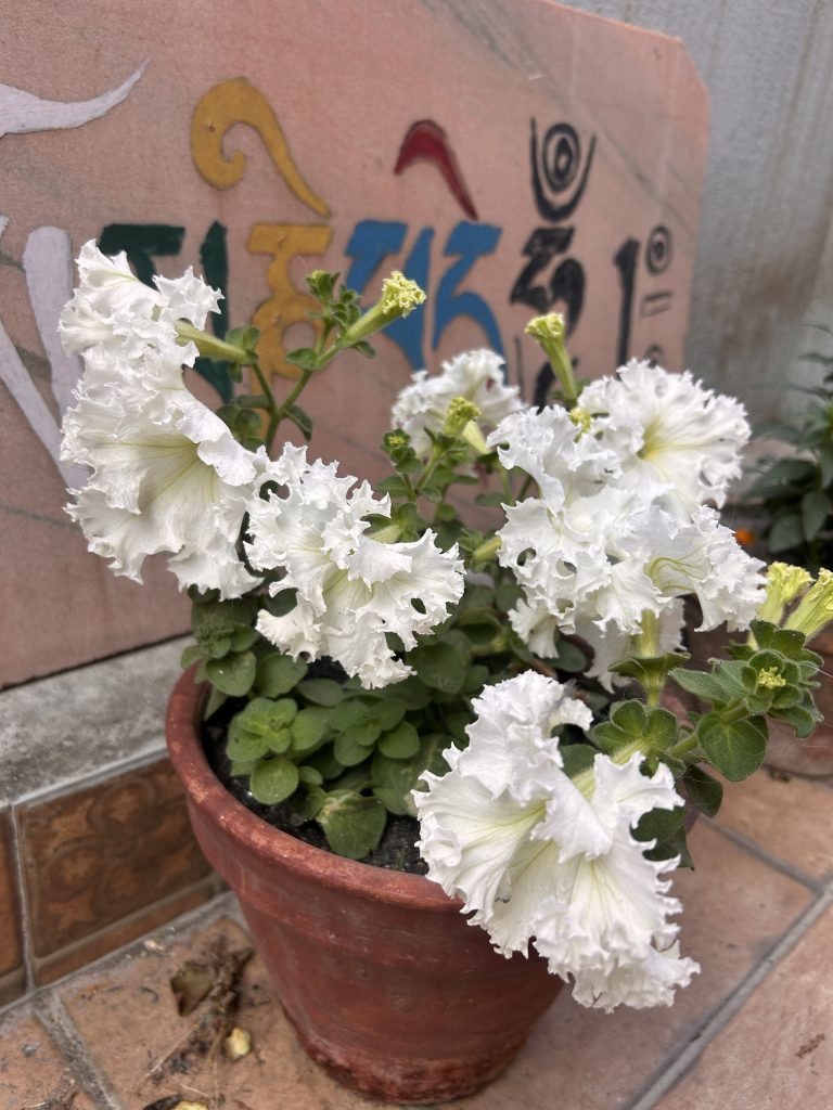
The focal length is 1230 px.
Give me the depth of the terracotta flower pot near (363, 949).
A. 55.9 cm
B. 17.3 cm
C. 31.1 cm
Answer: A.
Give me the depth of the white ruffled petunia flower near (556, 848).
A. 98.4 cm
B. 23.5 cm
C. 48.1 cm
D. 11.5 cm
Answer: C.
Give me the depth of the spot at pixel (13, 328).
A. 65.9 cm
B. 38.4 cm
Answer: A.
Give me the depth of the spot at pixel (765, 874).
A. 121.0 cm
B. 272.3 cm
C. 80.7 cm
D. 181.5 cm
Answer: C.
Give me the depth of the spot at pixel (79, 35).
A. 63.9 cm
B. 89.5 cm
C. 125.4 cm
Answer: A.
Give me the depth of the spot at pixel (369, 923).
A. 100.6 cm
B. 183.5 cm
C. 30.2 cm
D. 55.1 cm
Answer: D.
